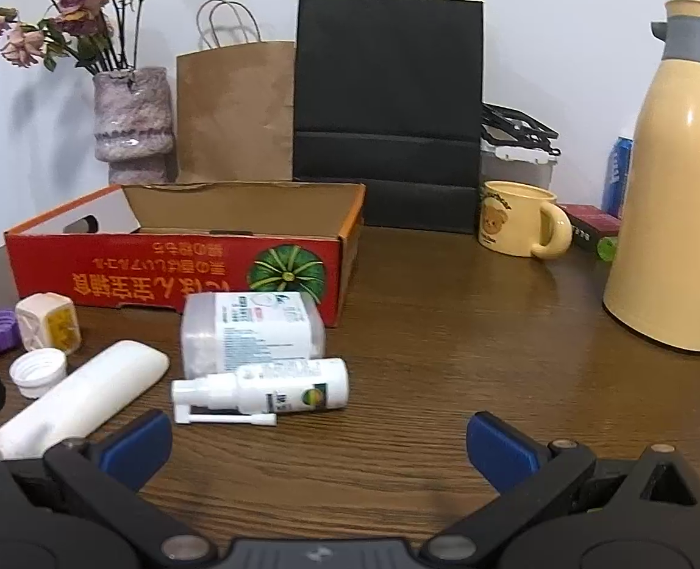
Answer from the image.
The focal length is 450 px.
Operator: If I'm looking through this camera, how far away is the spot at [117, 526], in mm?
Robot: 54 mm
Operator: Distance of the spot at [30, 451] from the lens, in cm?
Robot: 18.0 cm
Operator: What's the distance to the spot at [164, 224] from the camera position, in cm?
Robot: 56.5 cm
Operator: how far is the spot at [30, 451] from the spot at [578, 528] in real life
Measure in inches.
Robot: 9.5 in
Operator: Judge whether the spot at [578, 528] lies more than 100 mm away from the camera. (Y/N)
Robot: N
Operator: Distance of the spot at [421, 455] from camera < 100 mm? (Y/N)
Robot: N
